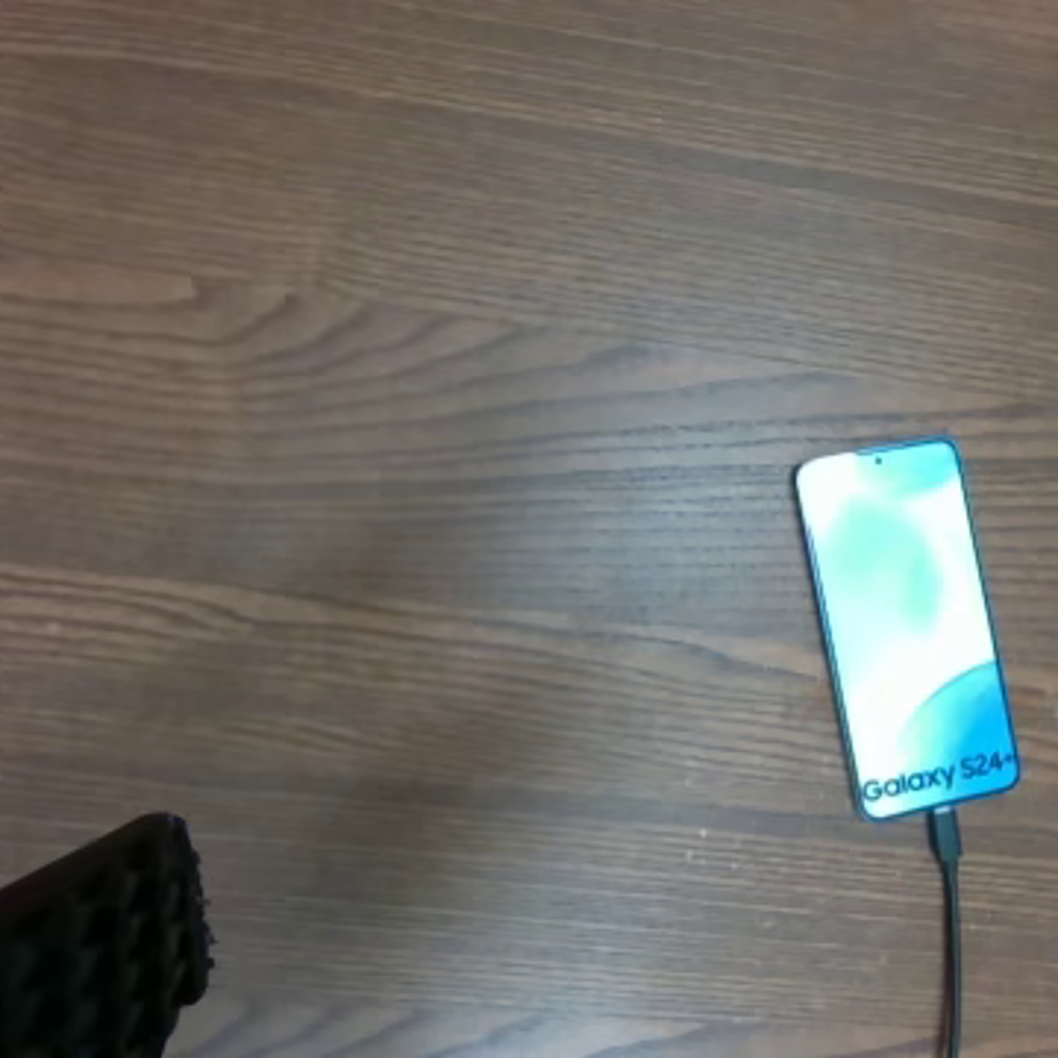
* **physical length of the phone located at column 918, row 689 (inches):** 6.2
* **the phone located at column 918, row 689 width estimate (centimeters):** 7.4
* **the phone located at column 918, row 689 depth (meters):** 0.414
